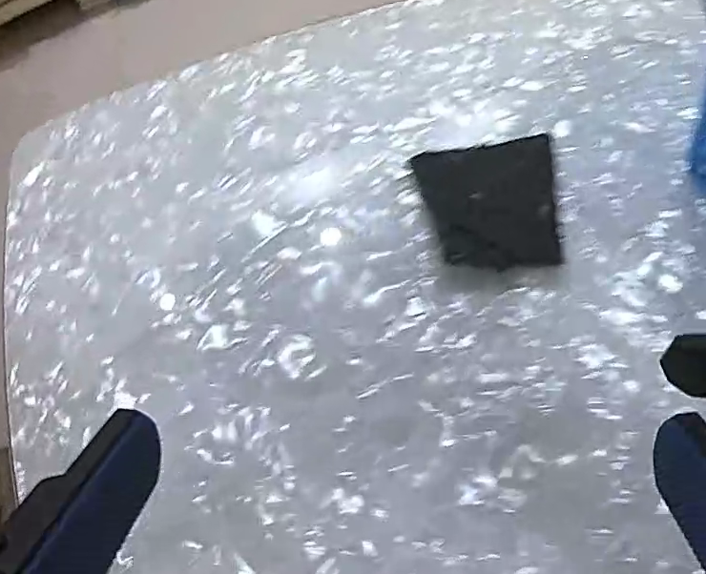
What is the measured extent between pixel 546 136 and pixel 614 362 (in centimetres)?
15.2

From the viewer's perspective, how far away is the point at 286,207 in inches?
14.02

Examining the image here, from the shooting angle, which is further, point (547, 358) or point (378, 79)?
point (378, 79)

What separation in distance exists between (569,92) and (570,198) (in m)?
0.102

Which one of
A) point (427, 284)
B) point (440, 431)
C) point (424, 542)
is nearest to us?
point (424, 542)

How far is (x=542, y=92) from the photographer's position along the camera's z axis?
388 millimetres

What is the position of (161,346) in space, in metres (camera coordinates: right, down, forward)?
(-0.107, 0.034, 0.315)

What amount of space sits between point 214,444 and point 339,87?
0.872 ft

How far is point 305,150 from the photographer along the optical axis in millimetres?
379

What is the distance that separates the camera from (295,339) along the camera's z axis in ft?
1.014

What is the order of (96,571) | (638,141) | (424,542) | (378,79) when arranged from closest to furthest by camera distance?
(96,571) < (424,542) < (638,141) < (378,79)

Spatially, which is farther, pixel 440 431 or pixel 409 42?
pixel 409 42

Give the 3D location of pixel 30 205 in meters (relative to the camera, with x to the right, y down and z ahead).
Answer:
(-0.241, -0.055, 0.383)

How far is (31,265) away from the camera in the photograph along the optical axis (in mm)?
354

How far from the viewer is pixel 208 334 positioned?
316mm

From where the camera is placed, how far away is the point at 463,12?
0.447 metres

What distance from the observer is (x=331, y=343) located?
12.02 inches

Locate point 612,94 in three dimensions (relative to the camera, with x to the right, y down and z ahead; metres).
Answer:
(0.190, -0.139, 0.381)

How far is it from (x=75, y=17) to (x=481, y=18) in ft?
4.374

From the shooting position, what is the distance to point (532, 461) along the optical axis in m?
0.261

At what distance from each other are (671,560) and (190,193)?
1.148 feet

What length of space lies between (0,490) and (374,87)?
64.9cm

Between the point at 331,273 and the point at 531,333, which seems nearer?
the point at 531,333
